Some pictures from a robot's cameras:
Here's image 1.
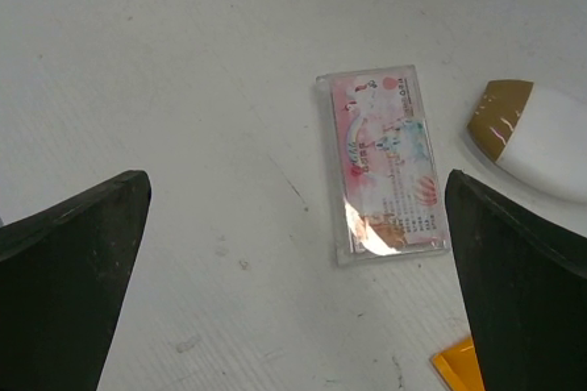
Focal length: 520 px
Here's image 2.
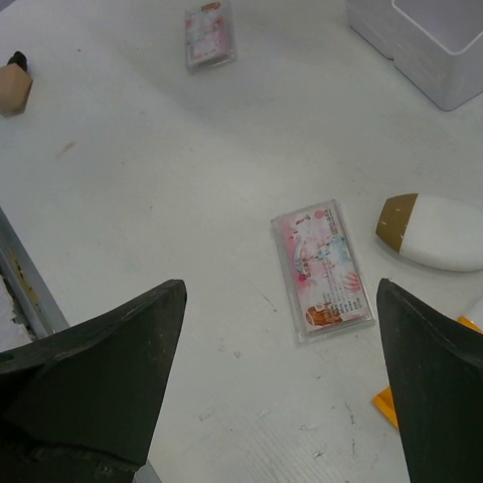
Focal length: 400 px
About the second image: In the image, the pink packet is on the right.
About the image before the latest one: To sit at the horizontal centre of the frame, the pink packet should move left.
